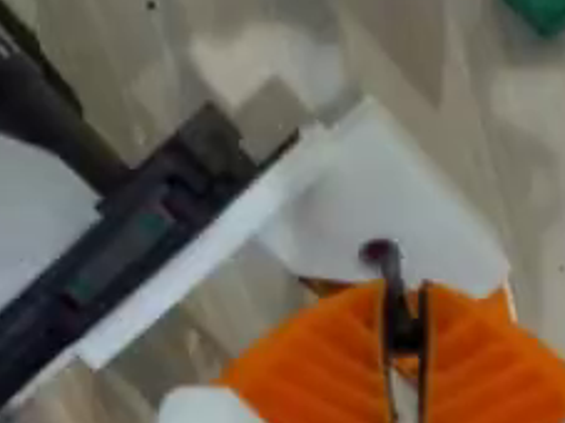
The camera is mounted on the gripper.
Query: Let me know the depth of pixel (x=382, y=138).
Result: 0.205 m, roughly.
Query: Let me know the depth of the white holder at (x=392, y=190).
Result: 0.208 m, roughly.
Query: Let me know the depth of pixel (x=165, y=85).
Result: 0.394 m, roughly.
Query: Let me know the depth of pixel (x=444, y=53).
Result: 0.378 m, roughly.
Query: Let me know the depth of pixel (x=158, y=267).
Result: 0.203 m, roughly.
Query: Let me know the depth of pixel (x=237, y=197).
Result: 0.198 m, roughly.
